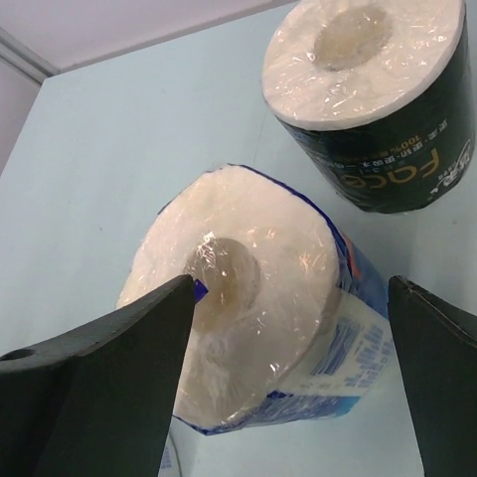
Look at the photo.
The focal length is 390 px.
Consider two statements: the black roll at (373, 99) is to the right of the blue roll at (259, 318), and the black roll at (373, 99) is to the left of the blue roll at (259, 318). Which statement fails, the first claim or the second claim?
The second claim.
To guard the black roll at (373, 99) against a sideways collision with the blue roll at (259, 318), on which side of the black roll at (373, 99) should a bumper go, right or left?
Left.
